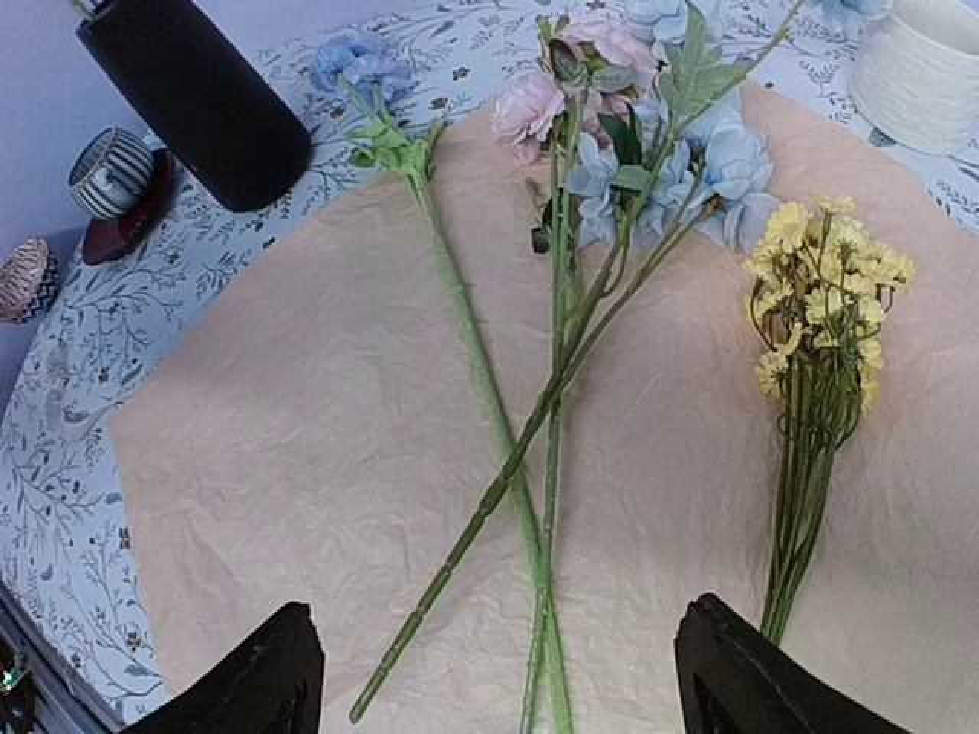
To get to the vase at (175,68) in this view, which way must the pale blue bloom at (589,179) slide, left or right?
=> left
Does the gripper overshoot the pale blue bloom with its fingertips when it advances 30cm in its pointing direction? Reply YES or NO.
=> YES
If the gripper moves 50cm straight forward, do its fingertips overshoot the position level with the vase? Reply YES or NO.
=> YES
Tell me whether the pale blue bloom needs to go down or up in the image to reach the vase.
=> up
